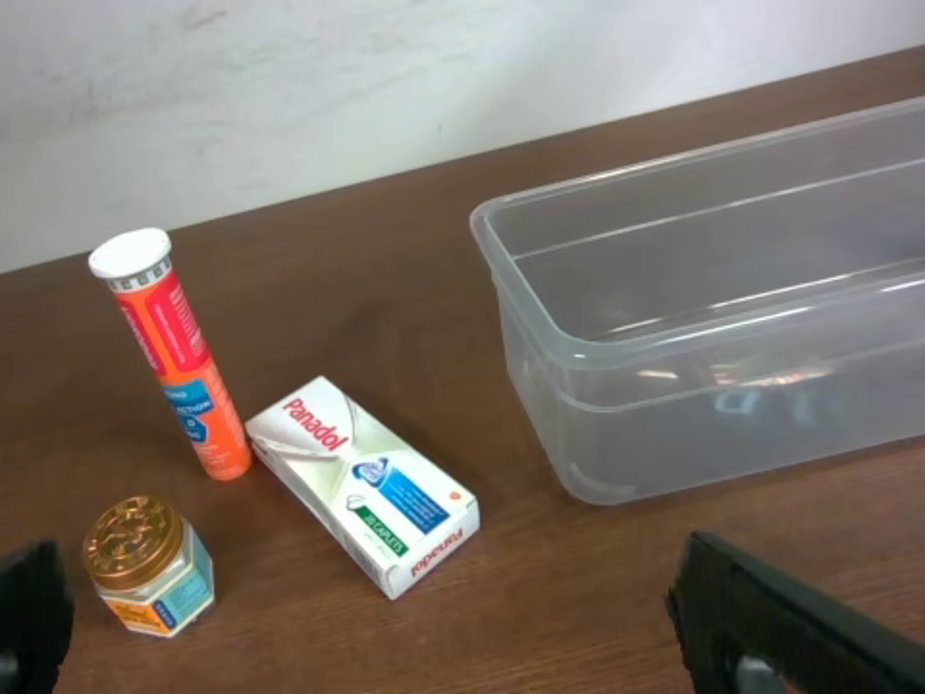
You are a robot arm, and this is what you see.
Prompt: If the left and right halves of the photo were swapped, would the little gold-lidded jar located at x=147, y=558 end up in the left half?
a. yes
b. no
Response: b

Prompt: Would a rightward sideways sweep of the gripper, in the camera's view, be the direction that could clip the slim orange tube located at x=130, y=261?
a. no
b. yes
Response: a

